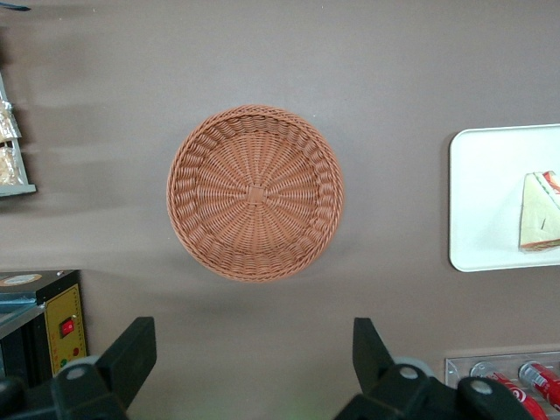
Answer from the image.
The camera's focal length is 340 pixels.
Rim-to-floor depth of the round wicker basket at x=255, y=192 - 4.7 cm
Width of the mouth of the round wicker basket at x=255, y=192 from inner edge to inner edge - 27.5 cm
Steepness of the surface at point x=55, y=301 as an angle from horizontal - 90 degrees
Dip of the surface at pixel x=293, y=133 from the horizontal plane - 59 degrees
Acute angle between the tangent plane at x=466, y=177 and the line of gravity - 90 degrees
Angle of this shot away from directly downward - 7 degrees
